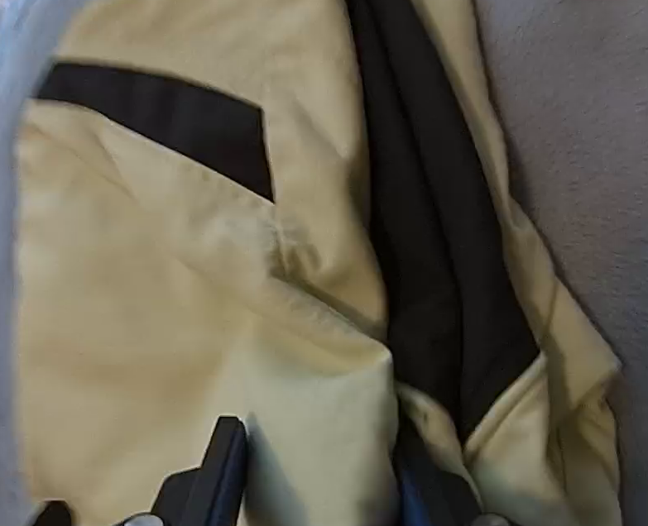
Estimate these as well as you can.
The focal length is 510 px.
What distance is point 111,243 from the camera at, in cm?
It's about 18.5 centimetres away.
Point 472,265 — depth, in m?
Roughly 0.113 metres from the viewpoint.
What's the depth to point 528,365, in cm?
10.0 centimetres, roughly.
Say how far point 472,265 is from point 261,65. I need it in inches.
I'd say 3.7 inches.
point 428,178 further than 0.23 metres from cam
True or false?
false
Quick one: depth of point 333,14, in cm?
Maybe 14.2 centimetres.
